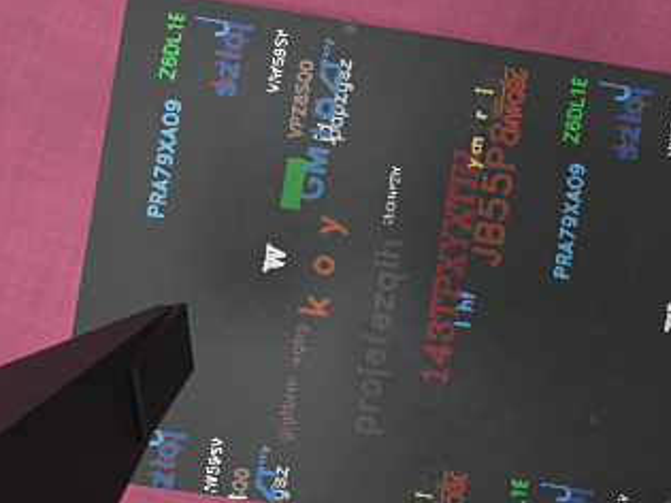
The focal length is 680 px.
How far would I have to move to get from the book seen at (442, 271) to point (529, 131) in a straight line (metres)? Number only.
0.048
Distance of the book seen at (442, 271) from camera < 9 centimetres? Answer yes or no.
No
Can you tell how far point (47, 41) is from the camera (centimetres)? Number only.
22.4
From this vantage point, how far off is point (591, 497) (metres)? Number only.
0.194
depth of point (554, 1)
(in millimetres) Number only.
205
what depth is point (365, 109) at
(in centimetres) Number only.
19.4
